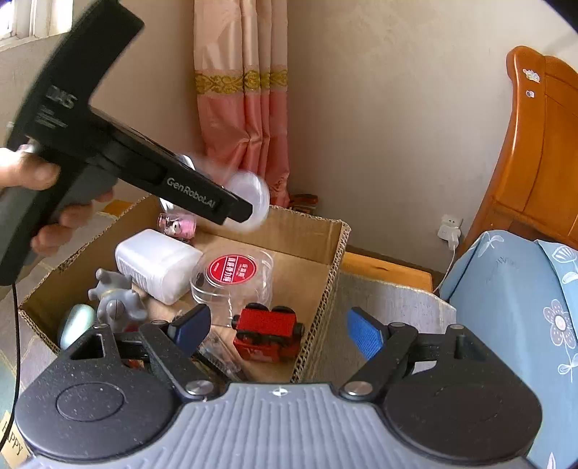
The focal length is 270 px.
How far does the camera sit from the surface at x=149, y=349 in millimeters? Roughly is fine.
72
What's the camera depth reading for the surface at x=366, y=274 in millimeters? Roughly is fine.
325
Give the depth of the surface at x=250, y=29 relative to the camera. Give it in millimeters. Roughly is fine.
451
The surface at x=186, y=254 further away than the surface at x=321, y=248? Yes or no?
no
